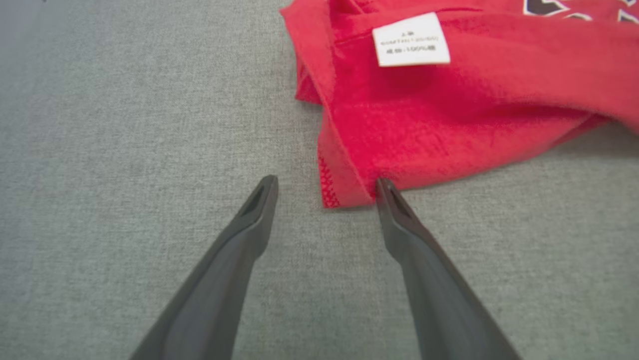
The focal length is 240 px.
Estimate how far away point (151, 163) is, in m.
0.123
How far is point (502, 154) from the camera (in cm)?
10.4
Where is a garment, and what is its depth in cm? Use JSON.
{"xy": [427, 124], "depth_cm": 10.9}
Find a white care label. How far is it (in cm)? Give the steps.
Position in the image: (409, 40)
Opposite edges: (376, 52), (443, 37)
Apparent span = √((443 - 376)² + (52 - 37)²) = 69 px
Physical span ≈ 2.7 cm
Depth = focal length · physical span / apparent span = 240 · 2.7 / 69 = 9.4 cm
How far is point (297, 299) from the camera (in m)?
0.100
